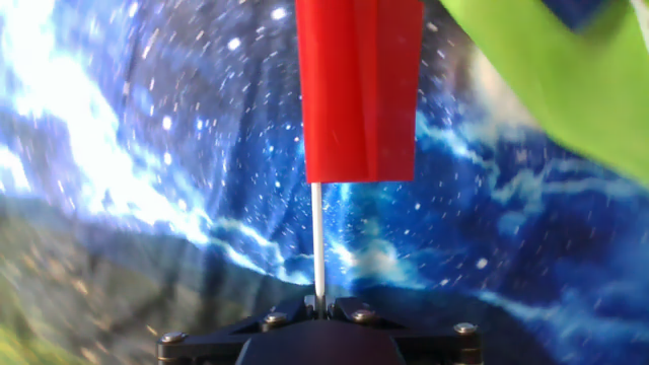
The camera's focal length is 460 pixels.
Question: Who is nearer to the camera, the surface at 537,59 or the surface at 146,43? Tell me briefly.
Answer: Looks like the surface at 537,59.

